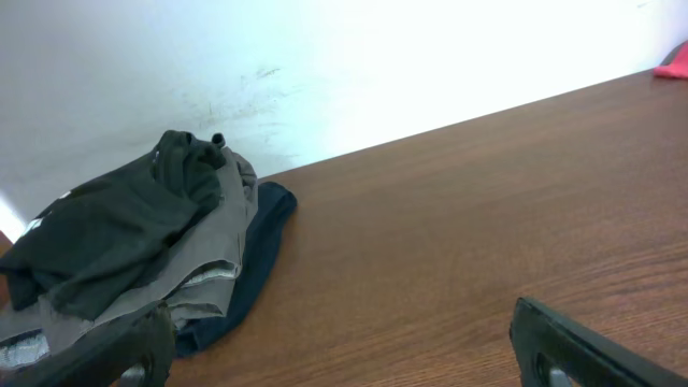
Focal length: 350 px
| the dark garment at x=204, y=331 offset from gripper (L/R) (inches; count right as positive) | -4.8 |
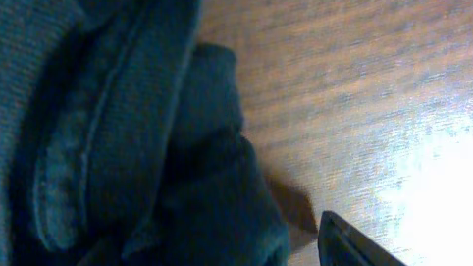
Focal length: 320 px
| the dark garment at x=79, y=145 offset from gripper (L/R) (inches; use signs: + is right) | -1.3 |
